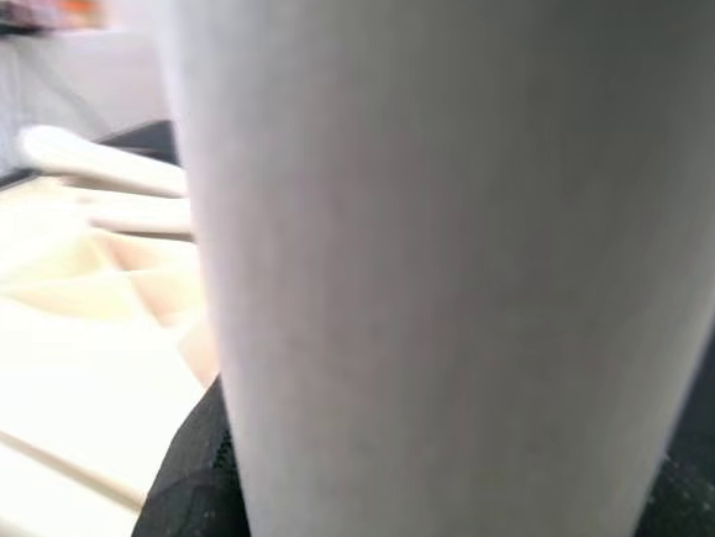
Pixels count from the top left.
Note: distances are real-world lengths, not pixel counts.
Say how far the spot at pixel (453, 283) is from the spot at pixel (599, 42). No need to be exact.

It comes to 2 cm.

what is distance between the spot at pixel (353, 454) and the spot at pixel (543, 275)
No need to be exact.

About 3 cm, straight-line.

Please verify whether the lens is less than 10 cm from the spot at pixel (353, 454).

yes

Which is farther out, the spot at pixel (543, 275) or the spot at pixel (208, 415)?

The spot at pixel (208, 415) is more distant.

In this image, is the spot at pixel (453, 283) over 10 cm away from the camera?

no

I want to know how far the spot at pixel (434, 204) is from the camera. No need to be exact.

The spot at pixel (434, 204) sits about 4 cm away.

